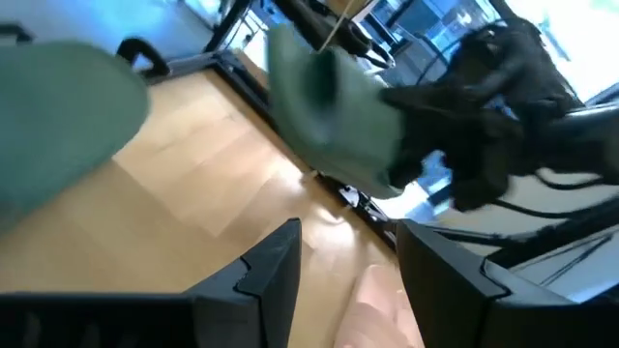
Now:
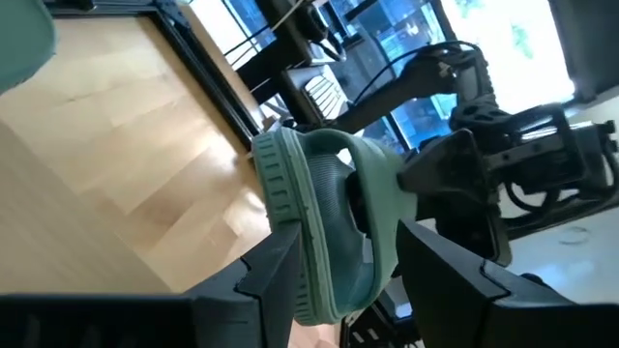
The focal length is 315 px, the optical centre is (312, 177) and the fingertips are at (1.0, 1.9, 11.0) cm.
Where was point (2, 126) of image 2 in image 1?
[126, 172]
